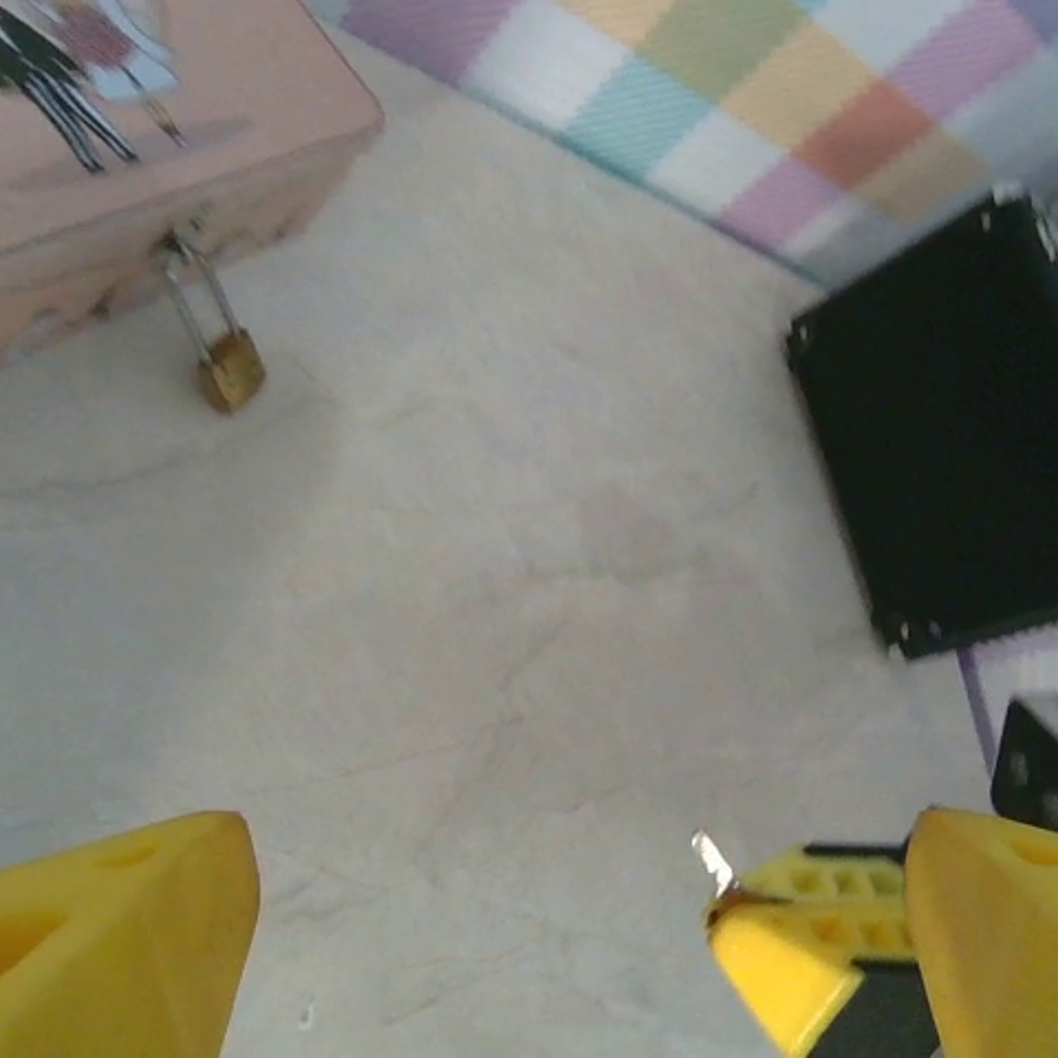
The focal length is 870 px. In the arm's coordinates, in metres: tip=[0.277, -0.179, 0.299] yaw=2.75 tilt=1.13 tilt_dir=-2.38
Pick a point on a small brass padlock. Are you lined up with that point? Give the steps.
Small brass padlock: at (223, 364)
Where the gripper would land if it went straight down: (22, 972)
Offset right in the picture ~ 0.007 m
Offset up in the picture ~ 0.235 m
Picture right, in the arm's axes = (cos(yaw), sin(yaw)) = (cos(2.75), sin(2.75)) = (-0.924, 0.382)
Picture up, in the arm's axes = (-sin(yaw), cos(yaw)) = (-0.382, -0.924)
Move = offset right * picture right + offset up * picture up = 0.007 * (-0.924, 0.382) + 0.235 * (-0.382, -0.924) = (-0.096, -0.214) m
New position = tip + move = (0.277, -0.179) + (-0.096, -0.214) = (0.181, -0.393) m
Length of the move = sqrt((-0.096)**2 + (-0.214)**2) = 0.235 m
Lined up (within 0.02 m)? 0.235 >= 0.02, so no
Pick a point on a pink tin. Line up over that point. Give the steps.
Pink tin: at (82, 166)
Where the gripper would land if it went straight down: (22, 972)
Offset right in the picture ~ -0.067 m, after correcting for the viewing angle (in raw pixels, the point is right of the landing spot)
Offset up in the picture ~ 0.242 m
Picture right, in the arm's axes = (cos(yaw), sin(yaw)) = (cos(2.75), sin(2.75)) = (-0.924, 0.382)
Picture up, in the arm's axes = (-sin(yaw), cos(yaw)) = (-0.382, -0.924)
Move = offset right * picture right + offset up * picture up = -0.067 * (-0.924, 0.382) + 0.242 * (-0.382, -0.924) = (-0.031, -0.249) m
New position = tip + move = (0.277, -0.179) + (-0.031, -0.249) = (0.246, -0.428) m
Length of the move = sqrt((-0.031)**2 + (-0.249)**2) = 0.251 m
Lined up already (within 0.02 m)? 0.251 >= 0.02, so no
